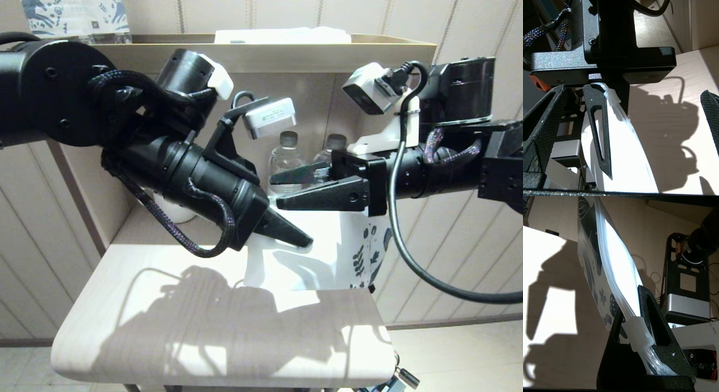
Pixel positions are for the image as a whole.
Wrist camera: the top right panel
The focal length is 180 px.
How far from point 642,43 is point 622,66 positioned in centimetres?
189.9

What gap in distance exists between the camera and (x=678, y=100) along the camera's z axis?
0.364 m

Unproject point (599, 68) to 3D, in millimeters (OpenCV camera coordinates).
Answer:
(-18, -24, 146)

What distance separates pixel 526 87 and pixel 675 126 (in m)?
0.955

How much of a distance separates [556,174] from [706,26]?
479 mm

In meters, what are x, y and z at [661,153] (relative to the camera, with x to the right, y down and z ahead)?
(0.069, 0.094, 0.302)

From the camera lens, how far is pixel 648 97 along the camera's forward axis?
0.396 meters

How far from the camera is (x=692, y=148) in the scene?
292mm

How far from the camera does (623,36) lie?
0.481 feet

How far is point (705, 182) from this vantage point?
0.831 ft

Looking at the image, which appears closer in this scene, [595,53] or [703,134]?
[595,53]

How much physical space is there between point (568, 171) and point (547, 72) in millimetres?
376

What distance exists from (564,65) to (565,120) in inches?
20.75

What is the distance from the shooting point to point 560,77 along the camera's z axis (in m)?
0.156

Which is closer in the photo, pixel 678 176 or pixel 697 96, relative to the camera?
pixel 678 176

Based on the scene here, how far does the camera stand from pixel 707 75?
0.383m

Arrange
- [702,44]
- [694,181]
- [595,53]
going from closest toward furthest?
[595,53] → [694,181] → [702,44]

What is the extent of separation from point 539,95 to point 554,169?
2.581ft

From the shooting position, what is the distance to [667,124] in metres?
0.338

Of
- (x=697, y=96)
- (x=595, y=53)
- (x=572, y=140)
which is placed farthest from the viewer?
(x=572, y=140)

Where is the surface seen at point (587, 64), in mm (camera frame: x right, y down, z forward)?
(-27, -28, 146)

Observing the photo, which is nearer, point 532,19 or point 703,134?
point 703,134

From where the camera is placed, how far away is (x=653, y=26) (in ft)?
7.025
